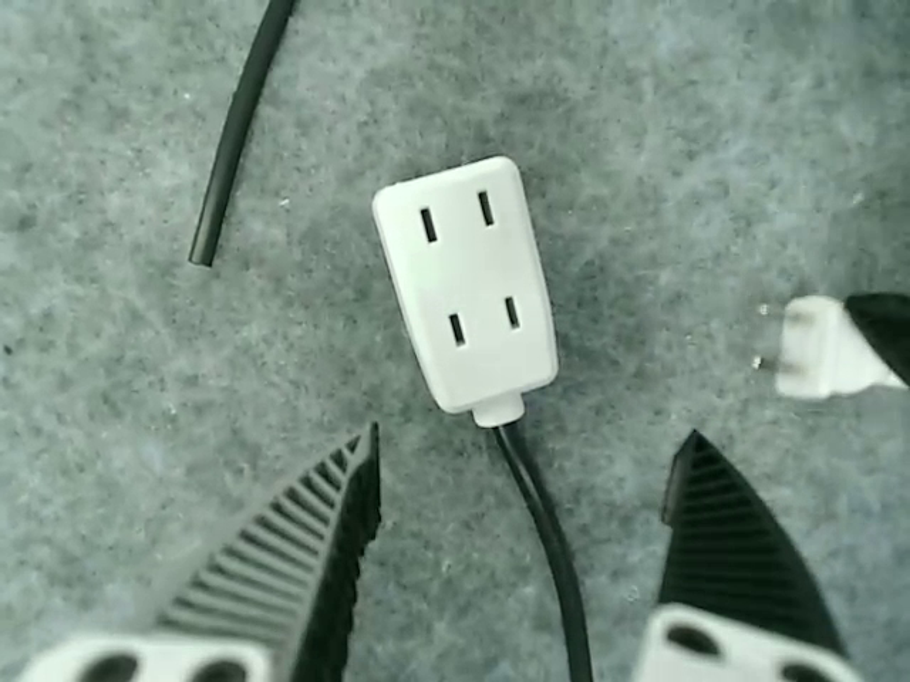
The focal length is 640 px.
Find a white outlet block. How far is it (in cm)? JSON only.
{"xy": [468, 284], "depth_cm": 13.0}
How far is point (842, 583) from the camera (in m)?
0.17
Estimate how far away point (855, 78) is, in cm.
16.3
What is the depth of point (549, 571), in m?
0.16
